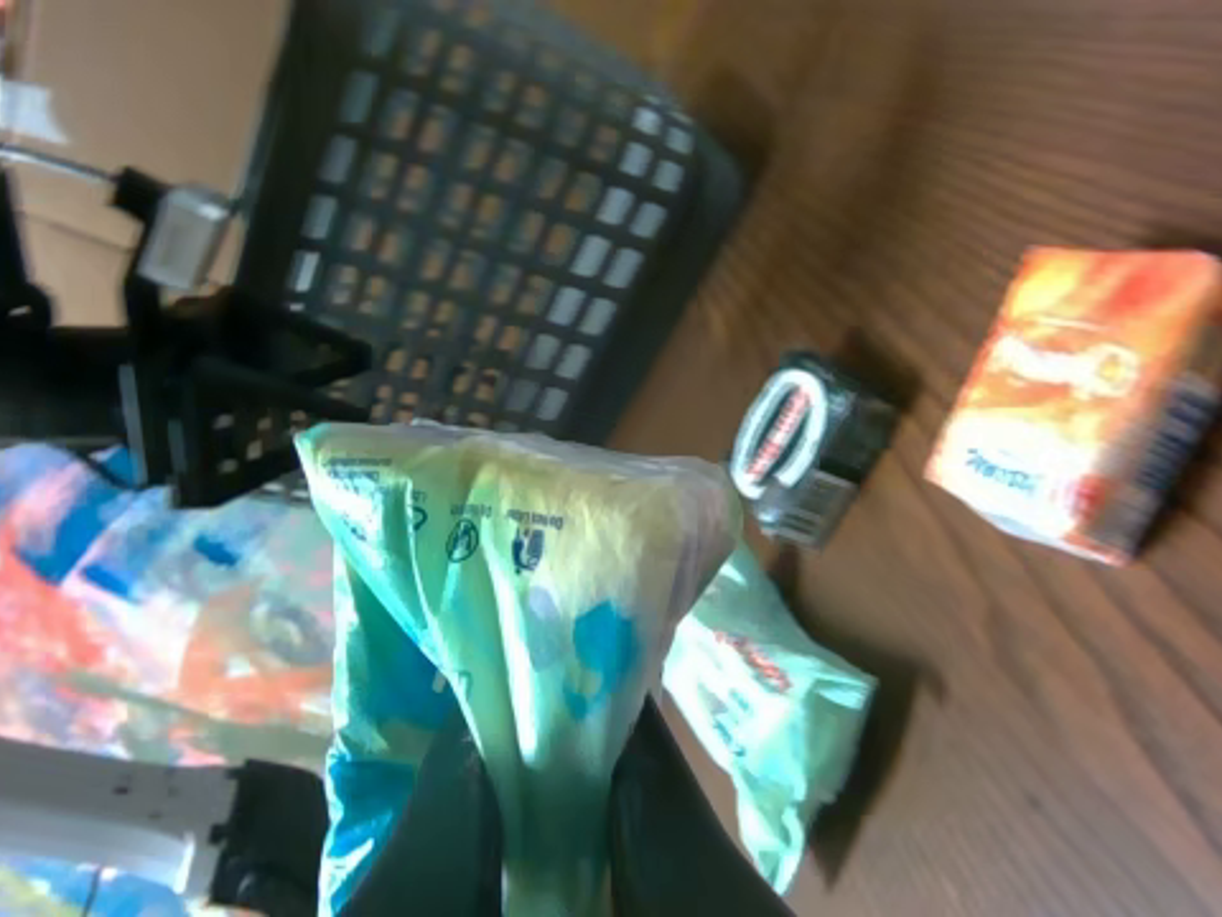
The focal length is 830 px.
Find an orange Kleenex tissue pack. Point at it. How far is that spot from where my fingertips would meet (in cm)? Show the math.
Where the fingertips would meet: pixel (525, 758), depth ≈ 9.5 cm
Orange Kleenex tissue pack: pixel (1126, 327), depth ≈ 19.6 cm
Ahead = object depth − fingertip depth = 19.6 − 9.5 = 10.1 cm
Right of the fingertips ≈ 14.4 cm
Down from the fingertips ≈ -6.5 cm
Total distance = √(ahead² + right² + down²) = √(10.1² + 14.4² + (-6.5)²) = 18.8 cm
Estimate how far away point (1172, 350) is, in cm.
18.9
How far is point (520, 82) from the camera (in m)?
0.457
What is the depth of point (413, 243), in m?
0.487
